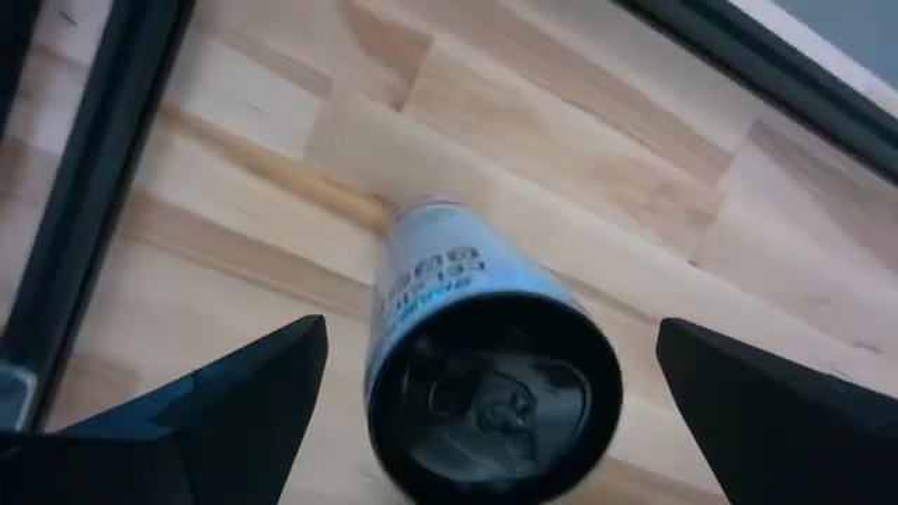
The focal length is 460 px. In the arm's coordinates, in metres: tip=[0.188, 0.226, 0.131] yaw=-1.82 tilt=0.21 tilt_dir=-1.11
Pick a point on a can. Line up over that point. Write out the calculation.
Can: at (494, 390)
Going straight down, the gripper lands at: (495, 335)
Offset right in the picture: about -0.002 m
Offset up in the picture: about -0.009 m
Picture right, in the arm's axes = (cos(yaw), sin(yaw)) = (cos(-1.82), sin(-1.82)) = (-0.247, -0.969)
Picture up, in the arm's axes = (-sin(yaw), cos(yaw)) = (0.969, -0.247)
Move = offset right * picture right + offset up * picture up = -0.002 * (-0.247, -0.969) + (-0.009) * (0.969, -0.247) = (-0.008, 0.004) m
Goal = tip + move = (0.188, 0.226) + (-0.008, 0.004) = (0.180, 0.230) m
Length of the move = sqrt((-0.008)^2 + 0.004^2) = 0.009 m
Lined up already (within 0.02 m)? 0.009 < 0.02, so yes
